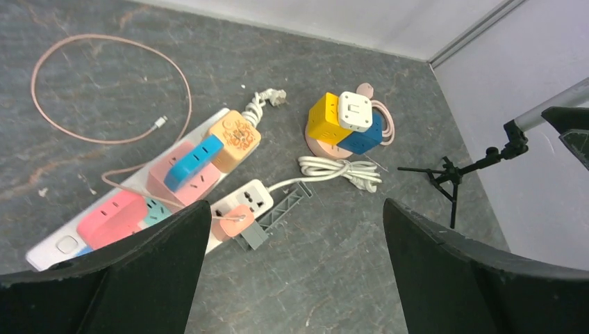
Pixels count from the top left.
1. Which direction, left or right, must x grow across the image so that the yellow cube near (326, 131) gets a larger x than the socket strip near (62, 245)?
right
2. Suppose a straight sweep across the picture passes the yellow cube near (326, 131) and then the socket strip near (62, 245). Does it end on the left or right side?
left
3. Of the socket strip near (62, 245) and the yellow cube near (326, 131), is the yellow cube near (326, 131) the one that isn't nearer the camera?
yes
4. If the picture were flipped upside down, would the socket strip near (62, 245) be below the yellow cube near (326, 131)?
no
